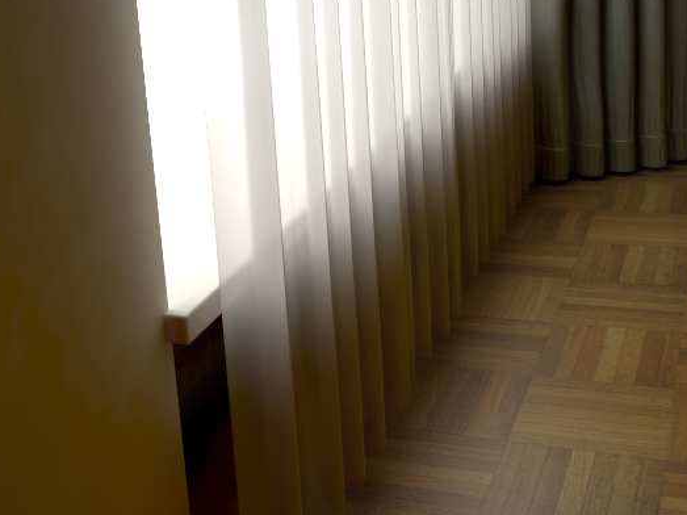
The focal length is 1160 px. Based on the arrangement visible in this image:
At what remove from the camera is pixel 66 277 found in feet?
4.00

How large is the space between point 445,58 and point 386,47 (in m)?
0.43

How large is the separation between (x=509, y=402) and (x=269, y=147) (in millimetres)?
960

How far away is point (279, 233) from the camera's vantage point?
148 centimetres

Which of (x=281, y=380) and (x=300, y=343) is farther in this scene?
(x=300, y=343)

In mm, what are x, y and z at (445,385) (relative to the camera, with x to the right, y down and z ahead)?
(195, 244, 2293)

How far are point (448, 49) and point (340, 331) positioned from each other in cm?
76

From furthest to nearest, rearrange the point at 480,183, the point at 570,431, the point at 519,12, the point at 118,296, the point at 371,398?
the point at 519,12 > the point at 480,183 > the point at 570,431 > the point at 371,398 > the point at 118,296

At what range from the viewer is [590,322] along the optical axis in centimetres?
254

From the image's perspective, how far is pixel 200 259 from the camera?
1624 millimetres

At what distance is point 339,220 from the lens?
1750 mm

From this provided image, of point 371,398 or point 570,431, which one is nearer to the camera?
point 371,398

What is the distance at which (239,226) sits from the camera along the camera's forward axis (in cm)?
145

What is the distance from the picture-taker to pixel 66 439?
4.08 ft

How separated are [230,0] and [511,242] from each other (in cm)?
178

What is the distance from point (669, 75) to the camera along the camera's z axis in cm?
350

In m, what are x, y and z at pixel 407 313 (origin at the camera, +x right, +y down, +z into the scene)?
(0.12, 0.10, 2.20)

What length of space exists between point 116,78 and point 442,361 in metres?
1.26

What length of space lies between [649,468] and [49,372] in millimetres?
1141

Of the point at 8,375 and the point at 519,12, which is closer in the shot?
the point at 8,375

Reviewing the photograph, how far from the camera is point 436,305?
238 cm

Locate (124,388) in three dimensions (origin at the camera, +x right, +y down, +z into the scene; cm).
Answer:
(-26, 15, 136)

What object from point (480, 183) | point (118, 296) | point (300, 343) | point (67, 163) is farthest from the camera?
point (480, 183)
